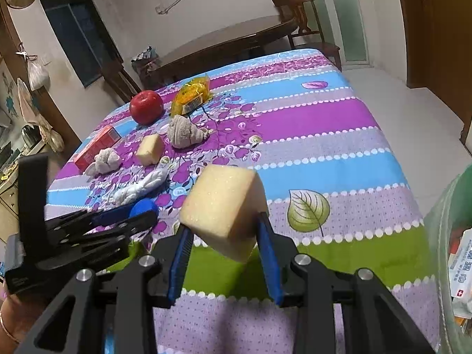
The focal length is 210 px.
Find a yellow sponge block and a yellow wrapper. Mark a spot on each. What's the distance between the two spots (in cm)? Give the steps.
Yellow sponge block: at (221, 208), depth ≈ 10.0 cm
Yellow wrapper: at (194, 93), depth ≈ 39.4 cm
Offset in the image plane ≈ 17.7 cm
Depth offset = 39.4 − 10.0 = 29.4 cm
Total distance = √(offset in the image plane² + depth offset²) = √(17.7² + 29.4²) = 34.3 cm
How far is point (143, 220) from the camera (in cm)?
19.7
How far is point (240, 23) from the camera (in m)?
1.630
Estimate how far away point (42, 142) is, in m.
1.213
